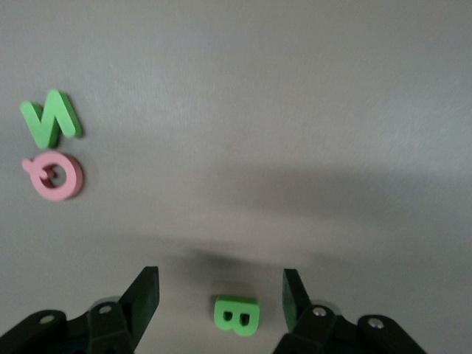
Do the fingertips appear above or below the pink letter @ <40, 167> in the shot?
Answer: below
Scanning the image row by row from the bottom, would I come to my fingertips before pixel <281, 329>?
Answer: no
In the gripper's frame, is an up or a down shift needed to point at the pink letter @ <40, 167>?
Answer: up
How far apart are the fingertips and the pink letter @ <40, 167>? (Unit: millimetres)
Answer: 143 millimetres
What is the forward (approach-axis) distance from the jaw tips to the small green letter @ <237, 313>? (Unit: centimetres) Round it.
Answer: 3 centimetres
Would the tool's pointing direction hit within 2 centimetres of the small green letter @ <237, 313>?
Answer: no
